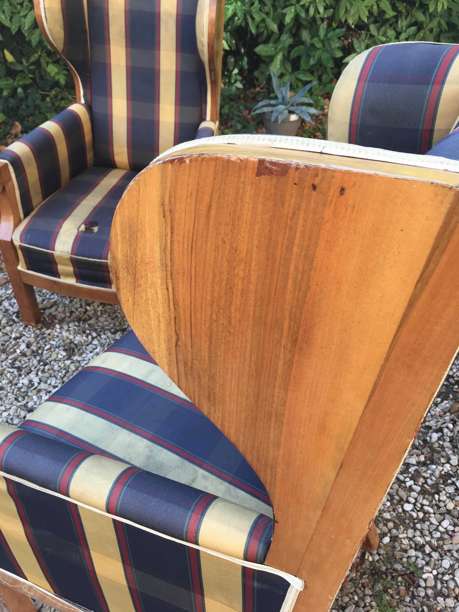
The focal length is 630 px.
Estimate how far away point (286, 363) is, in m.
0.883
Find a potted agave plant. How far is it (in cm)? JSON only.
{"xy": [284, 109], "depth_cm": 301.8}
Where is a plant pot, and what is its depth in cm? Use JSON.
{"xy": [283, 125], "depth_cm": 307.3}
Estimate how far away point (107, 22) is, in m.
2.093
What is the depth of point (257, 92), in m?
3.412
